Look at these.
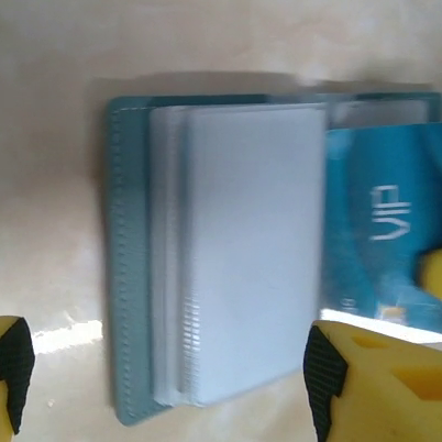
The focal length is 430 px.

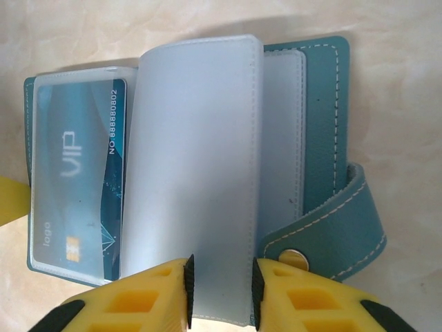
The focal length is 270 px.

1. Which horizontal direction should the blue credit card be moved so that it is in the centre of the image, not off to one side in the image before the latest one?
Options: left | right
left
